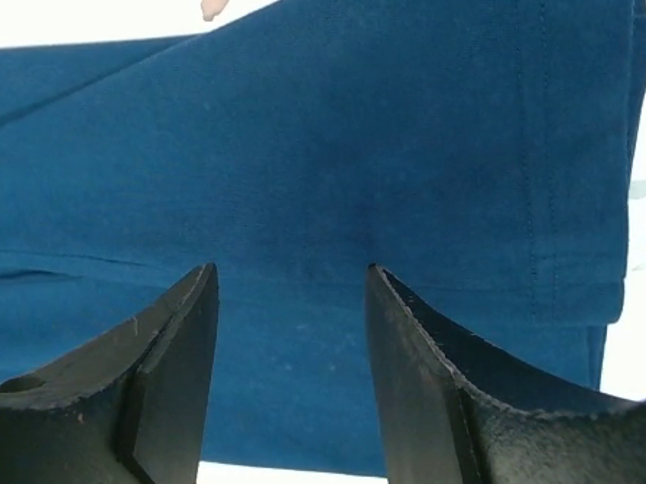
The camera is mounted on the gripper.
Need depth of point (424, 13) from the camera. (Unit: centimetres) -> 15.1
Need depth of point (161, 223) from the camera. (Unit: centimetres) -> 20.1
Need depth of point (279, 67) from the camera. (Unit: centimetres) -> 16.6
Need depth of point (143, 208) from the camera. (Unit: centimetres) -> 20.1
Need depth of point (140, 58) from the camera. (Unit: centimetres) -> 17.6
Need depth of point (35, 175) from the camera. (Unit: centimetres) -> 20.4
Please report the distance between the lens and point (599, 123). (Unit: centimetres) -> 16.0
